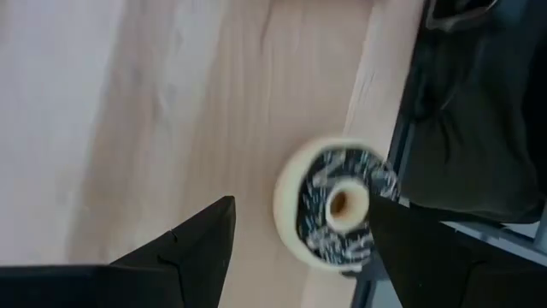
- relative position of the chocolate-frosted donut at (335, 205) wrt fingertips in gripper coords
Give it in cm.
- right by 2.4 cm, down by 2.6 cm and forward by 4.5 cm
